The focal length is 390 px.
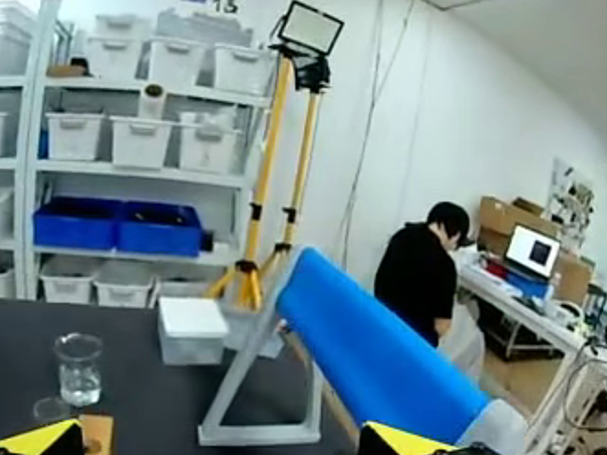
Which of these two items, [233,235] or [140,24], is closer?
[140,24]

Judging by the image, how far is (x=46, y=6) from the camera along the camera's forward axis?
134.4 cm

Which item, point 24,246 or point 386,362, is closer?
point 386,362

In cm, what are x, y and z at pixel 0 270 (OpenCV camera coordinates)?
(-165.1, 17.9, 165.2)

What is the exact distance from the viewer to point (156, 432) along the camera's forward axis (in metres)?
0.412

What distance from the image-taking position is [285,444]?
450mm

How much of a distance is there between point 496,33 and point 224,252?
9.639ft

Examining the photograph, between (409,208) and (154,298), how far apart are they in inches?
78.57

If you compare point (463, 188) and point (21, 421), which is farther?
point (463, 188)

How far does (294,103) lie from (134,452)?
231.3 cm

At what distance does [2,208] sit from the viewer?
1.463 metres

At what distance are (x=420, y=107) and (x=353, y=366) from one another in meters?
2.895

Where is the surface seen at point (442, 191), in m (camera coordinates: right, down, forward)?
(1.154, -0.321, 3.053)

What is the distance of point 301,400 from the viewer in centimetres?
55.6

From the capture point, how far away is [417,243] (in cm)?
157.5

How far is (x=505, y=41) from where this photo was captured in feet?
9.293

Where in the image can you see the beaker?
[76, 367]

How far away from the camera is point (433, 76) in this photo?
279.5 cm
